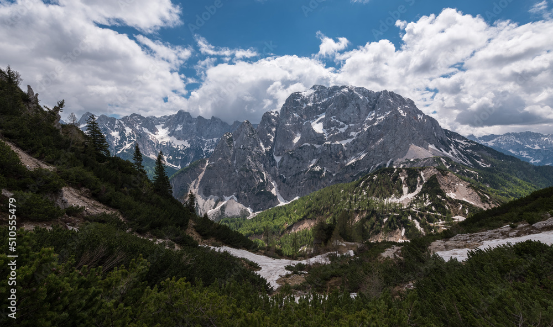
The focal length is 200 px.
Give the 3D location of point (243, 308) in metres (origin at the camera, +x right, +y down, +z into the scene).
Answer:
(-0.89, 3.87, 5.40)

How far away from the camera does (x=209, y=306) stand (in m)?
5.04

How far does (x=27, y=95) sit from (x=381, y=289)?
4811cm

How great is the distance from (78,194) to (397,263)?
23794 mm

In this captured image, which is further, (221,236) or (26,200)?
(221,236)

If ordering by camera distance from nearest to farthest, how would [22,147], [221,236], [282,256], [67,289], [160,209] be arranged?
[67,289] < [22,147] < [160,209] < [221,236] < [282,256]

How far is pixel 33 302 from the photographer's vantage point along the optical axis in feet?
9.84

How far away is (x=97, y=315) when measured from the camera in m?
3.64

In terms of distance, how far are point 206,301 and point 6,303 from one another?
336 cm

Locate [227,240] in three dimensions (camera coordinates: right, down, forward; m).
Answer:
(-7.31, 11.39, 29.86)

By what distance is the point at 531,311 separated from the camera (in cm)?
400

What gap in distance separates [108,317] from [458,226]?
1271 inches

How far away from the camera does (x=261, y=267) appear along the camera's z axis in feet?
73.1

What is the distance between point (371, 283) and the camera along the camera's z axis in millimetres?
9969

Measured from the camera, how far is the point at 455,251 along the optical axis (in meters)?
13.7

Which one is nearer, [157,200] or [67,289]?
[67,289]

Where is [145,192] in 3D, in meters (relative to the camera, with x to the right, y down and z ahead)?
(-16.25, 3.59, 25.03)

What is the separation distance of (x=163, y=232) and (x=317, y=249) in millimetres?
37197

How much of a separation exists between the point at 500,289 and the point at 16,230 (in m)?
11.6

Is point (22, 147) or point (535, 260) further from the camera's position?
point (22, 147)

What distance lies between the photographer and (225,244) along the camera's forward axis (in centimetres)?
2862

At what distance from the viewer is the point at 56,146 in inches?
843

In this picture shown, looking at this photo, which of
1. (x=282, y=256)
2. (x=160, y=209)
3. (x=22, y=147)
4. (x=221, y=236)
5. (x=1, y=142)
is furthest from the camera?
(x=282, y=256)
